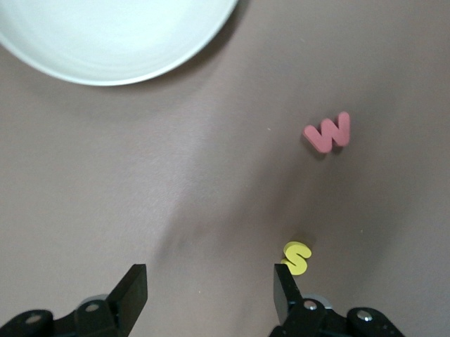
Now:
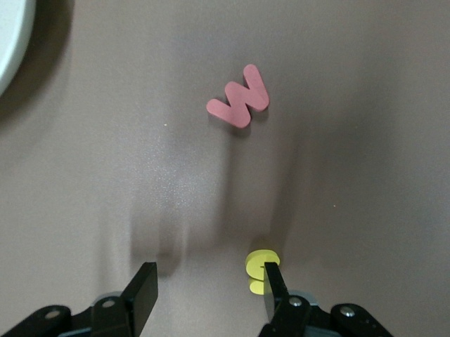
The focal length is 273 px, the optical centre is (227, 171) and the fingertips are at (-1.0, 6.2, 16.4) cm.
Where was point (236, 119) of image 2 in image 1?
[321, 145]
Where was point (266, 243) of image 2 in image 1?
[303, 238]
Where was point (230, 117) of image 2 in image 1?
[318, 142]
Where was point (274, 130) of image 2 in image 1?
[342, 162]
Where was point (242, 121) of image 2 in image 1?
[325, 148]
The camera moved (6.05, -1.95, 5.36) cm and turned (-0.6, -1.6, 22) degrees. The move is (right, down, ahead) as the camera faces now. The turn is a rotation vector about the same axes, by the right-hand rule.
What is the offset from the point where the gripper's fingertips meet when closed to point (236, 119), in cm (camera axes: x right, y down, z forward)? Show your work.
Match in image 1: (321, 145)
Lens distortion: small
With the camera's turn undone = (321, 145) rotated by (0.6, 1.6, -22) degrees = (312, 107)
Shift in x = 312 - 236 = 76 px
Pixels from centre = 312 - 227 = 85 px
Depth = (focal length * move right - pixels from centre * move ahead) / shift = (273 * 6.05 - 85 * 5.36) / 76 = (1651.65 - 455.6) / 76 = 1196.05 / 76 = 15.7 cm
Right of the camera = (x - centre x) * depth / focal length = (236 - 227) * 15.7 / 273 = 0.5 cm
Down from the camera = (y - centre y) * depth / focal length = (119 - 171) * 15.7 / 273 = -3.0 cm
Offset = (right, down, depth) - fingertips = (0.5, -3.0, 15.7) - (-1.0, 6.2, 16.4) = (1.5, -9.2, -0.7) cm
Would closing now pinch that exact spot? no
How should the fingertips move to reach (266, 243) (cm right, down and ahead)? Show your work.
Match in image 1: (303, 238)
Lens distortion: small
With the camera's turn undone = (303, 238) rotated by (0.6, 1.6, -22) degrees = (330, 201)
Shift in x = 330 - 266 = 64 px
Pixels from centre = 330 - 227 = 103 px
Depth = (focal length * move right - pixels from centre * move ahead) / shift = (273 * 6.05 - 103 * 5.36) / 64 = (1651.65 - 552.08) / 64 = 1099.57 / 64 = 17.2 cm
Right of the camera = (x - centre x) * depth / focal length = (266 - 227) * 17.2 / 273 = 2.5 cm
Down from the camera = (y - centre y) * depth / focal length = (243 - 171) * 17.2 / 273 = 4.5 cm
Offset = (right, down, depth) - fingertips = (2.5, 4.5, 17.2) - (-1.0, 6.2, 16.4) = (3.5, -1.7, 0.8) cm
Would closing now pinch that exact spot? maybe
